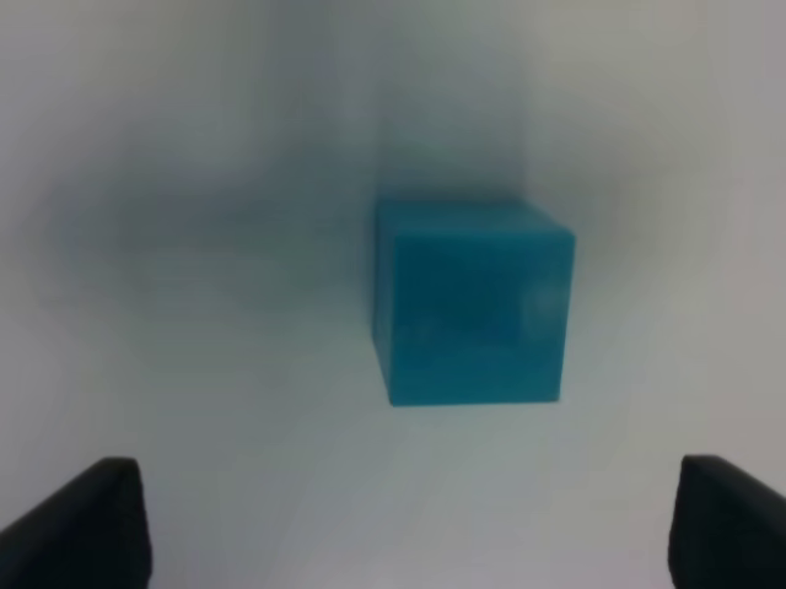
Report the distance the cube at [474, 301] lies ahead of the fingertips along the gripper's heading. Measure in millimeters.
Roughly 46 millimeters.
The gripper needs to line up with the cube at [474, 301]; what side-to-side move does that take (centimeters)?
Right by 1.3 centimeters.
